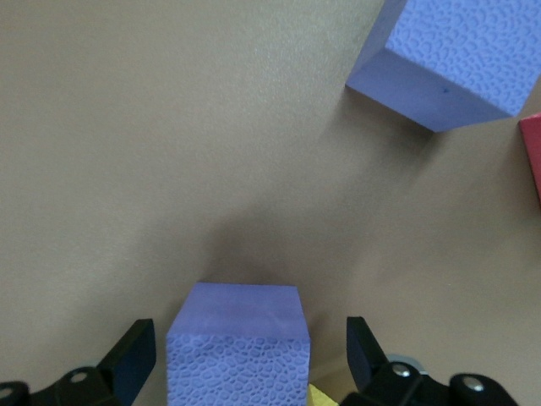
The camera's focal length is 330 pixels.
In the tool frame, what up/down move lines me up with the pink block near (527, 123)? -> Up 10.2 cm
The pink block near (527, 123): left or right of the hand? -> Right
